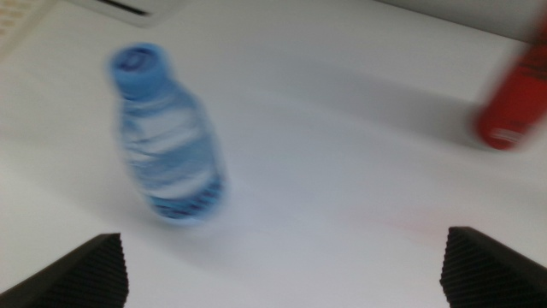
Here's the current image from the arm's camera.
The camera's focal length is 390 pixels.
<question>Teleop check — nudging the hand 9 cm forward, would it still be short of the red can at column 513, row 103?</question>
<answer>Yes</answer>
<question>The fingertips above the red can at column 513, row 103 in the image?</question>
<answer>No</answer>
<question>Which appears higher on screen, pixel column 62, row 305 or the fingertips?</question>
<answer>The fingertips</answer>
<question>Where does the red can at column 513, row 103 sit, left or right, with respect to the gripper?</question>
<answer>Right</answer>
